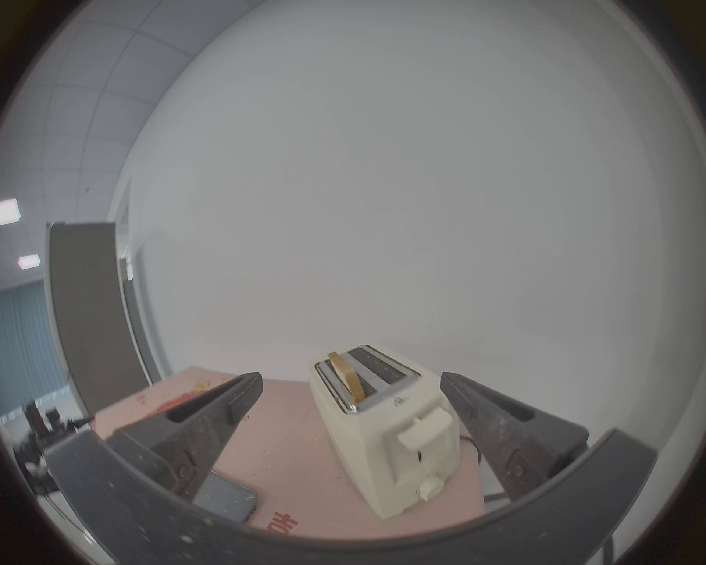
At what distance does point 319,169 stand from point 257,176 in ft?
0.66

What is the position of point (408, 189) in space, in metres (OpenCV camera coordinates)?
(0.115, -0.190, 0.362)

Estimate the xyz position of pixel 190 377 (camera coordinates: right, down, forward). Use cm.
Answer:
(-71.8, 42.4, 63.3)

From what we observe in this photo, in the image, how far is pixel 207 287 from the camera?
0.61 meters

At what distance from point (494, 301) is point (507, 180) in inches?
9.86

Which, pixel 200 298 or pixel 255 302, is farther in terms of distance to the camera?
pixel 200 298

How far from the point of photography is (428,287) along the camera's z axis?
376mm

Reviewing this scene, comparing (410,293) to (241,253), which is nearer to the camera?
(410,293)

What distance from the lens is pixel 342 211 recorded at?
415 millimetres

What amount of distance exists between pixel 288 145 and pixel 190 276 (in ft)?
2.11

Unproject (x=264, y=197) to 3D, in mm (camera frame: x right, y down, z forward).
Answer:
(-243, -233, 473)

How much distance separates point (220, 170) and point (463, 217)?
2.421ft

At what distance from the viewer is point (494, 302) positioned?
331mm

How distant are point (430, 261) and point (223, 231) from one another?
0.62m

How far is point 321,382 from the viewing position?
242 mm

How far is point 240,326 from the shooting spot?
574mm

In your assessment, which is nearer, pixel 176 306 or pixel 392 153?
pixel 392 153

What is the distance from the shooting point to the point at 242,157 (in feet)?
1.56

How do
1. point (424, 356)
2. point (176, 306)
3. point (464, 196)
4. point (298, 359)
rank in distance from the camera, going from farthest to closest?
point (176, 306) → point (298, 359) → point (424, 356) → point (464, 196)

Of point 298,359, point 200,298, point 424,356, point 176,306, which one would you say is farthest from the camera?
point 176,306

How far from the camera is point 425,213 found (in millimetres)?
359

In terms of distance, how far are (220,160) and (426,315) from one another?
0.79 meters

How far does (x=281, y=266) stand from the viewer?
486 millimetres
